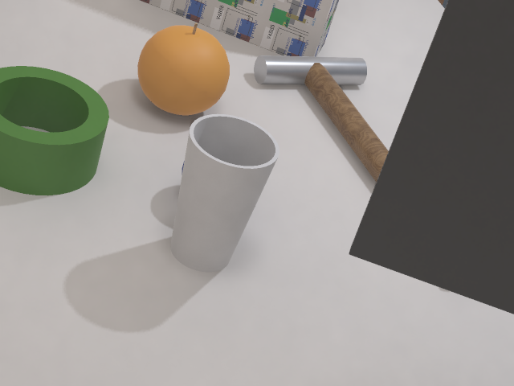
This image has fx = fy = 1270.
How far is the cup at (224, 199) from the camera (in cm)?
95.2
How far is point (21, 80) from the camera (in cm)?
101.0
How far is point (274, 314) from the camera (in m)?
0.932
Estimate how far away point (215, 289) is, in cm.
93.7
